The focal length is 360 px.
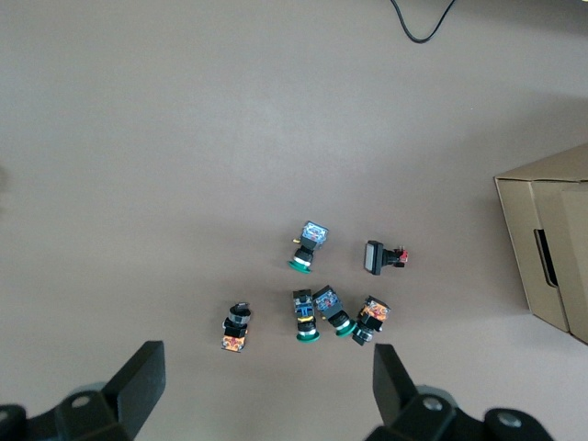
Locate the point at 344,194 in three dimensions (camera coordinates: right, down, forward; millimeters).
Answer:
(77, -44, 564)

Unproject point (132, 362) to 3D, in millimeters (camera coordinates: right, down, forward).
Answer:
(-60, 51, 129)

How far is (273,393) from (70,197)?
464 mm

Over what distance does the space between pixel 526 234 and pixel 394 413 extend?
0.52 m

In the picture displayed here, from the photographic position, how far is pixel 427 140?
555 mm

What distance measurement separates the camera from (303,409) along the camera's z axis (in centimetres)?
61.0

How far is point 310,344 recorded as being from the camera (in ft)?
1.95

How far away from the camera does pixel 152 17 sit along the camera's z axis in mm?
528

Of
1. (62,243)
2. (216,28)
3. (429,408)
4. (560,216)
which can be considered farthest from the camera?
(62,243)

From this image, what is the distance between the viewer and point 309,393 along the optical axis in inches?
23.86

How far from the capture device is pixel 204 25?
1.742ft

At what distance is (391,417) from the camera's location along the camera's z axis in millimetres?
120

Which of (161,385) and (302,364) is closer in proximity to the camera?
(161,385)

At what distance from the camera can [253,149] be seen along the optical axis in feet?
1.82

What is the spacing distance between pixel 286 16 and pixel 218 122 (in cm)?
18.8

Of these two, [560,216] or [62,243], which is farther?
[62,243]

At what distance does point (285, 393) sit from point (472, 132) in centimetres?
52.8
